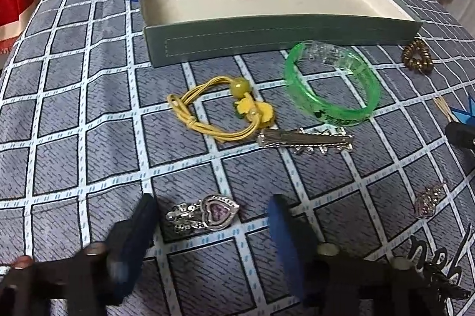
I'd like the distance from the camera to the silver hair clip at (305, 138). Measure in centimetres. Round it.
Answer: Estimated at 15 cm.
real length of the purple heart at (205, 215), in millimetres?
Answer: I'd guess 35 mm.
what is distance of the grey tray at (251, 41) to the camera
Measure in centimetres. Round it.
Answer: 18 cm from the camera.
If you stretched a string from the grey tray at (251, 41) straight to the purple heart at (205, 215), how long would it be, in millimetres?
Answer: The distance is about 125 mm.
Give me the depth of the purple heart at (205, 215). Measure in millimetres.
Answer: It's 122 mm away.
